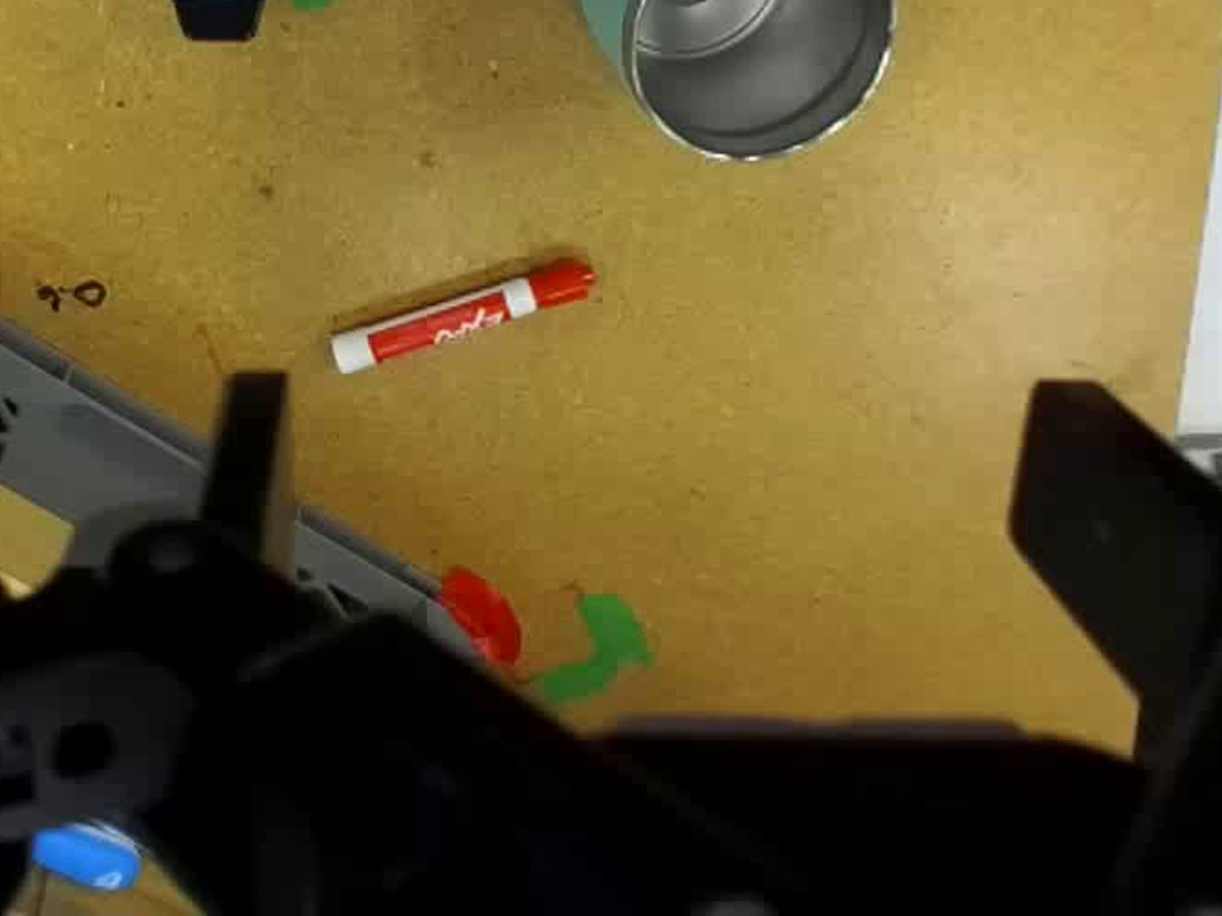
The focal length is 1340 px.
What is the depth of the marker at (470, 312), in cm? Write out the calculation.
True size ≈ 12.2 cm
Endpoints: (333, 356), (593, 273)
Apparent size = sqrt((593 - 333)^2 + (356 - 273)^2) = 273 px
Depth = focal length * true size / apparent size = 1340 * 12.2 / 273 = 59.9 cm
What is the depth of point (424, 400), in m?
0.64
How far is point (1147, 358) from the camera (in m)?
0.64
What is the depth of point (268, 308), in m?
0.61
